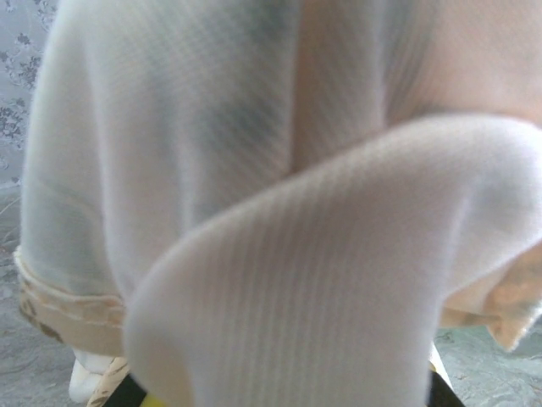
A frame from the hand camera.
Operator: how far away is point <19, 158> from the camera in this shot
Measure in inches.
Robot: Close to 20.5in.
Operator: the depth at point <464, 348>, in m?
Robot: It's 0.430m away.
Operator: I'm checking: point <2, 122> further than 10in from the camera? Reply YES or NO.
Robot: YES
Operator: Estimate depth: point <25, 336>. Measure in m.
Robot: It's 0.374m away.
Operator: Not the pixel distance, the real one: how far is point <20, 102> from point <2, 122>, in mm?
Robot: Looks like 42mm.
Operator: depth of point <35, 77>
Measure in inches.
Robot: Maybe 18.3in.
